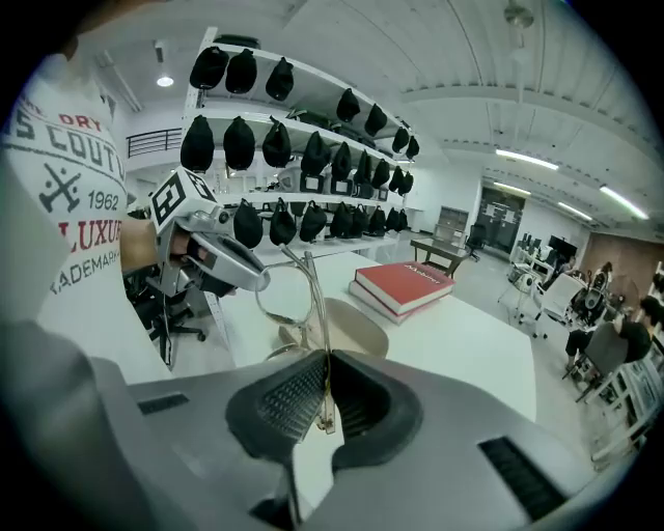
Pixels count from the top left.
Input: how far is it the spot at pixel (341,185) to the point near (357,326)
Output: About 1248 mm apart.
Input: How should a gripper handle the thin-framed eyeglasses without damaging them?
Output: Grip the frame gently, avoiding the lenses
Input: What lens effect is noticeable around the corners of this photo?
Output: Dark corners and fisheye distortion
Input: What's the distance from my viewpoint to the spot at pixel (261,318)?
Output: Somewhere near 320 mm.
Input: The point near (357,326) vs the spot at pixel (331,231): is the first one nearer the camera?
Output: Yes.
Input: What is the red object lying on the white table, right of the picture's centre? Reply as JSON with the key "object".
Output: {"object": "book"}
